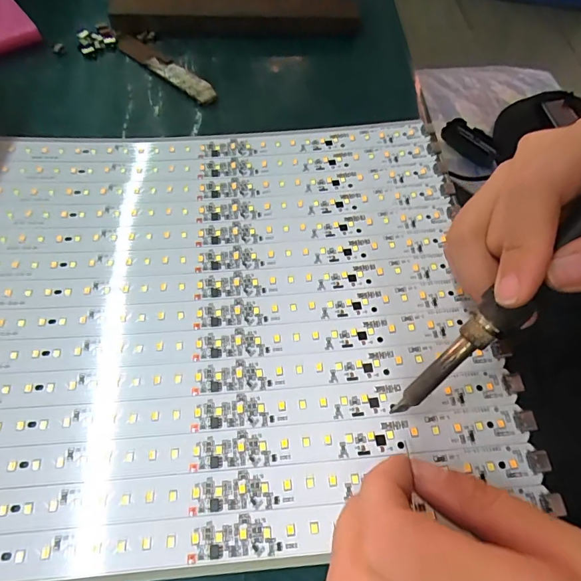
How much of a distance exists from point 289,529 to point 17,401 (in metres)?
0.138

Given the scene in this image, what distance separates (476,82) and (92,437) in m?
1.015

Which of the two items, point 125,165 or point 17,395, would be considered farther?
point 125,165

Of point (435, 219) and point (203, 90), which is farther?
point (203, 90)

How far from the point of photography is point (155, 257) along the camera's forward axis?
235 mm

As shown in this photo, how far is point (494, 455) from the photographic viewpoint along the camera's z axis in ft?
0.606

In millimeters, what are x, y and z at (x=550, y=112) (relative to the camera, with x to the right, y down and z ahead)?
(516, -354, 823)

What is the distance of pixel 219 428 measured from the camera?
0.193 meters

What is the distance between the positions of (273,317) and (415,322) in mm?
74

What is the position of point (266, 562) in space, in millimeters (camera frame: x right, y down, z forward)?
(-10, 111, 169)

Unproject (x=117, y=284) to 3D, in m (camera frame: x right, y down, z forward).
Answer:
(-0.094, -0.003, 0.227)

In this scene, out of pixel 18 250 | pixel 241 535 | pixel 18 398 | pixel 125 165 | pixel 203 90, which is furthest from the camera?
pixel 203 90

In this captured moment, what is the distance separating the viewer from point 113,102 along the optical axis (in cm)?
29.8

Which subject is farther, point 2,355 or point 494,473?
point 2,355

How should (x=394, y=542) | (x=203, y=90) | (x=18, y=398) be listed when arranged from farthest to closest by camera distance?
(x=203, y=90)
(x=18, y=398)
(x=394, y=542)

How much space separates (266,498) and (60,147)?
248 mm

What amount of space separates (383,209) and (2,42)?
0.313m

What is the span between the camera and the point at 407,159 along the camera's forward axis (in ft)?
0.879

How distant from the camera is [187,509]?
0.583 ft

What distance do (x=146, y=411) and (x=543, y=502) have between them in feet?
0.586

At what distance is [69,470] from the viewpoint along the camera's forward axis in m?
0.183

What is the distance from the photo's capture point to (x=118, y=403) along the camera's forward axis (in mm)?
197

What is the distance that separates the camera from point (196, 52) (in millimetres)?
355
